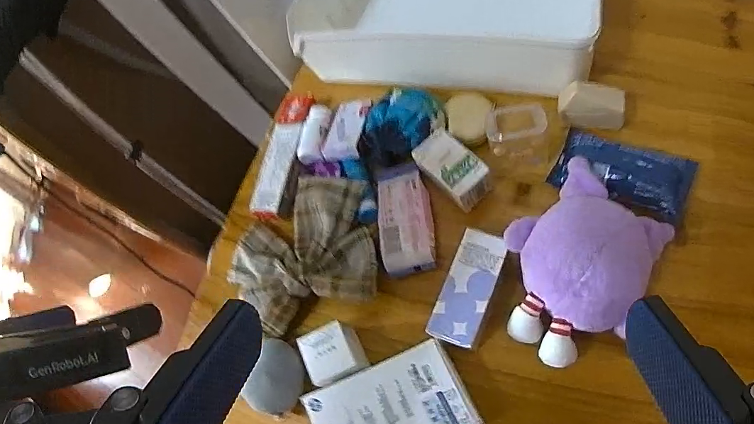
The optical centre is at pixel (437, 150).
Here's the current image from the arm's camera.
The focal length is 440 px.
What translation vector, in cm, points from the camera to the purple plush toy? Axes: x right, y down, z forward.
=> (9.7, 5.5, 26.7)
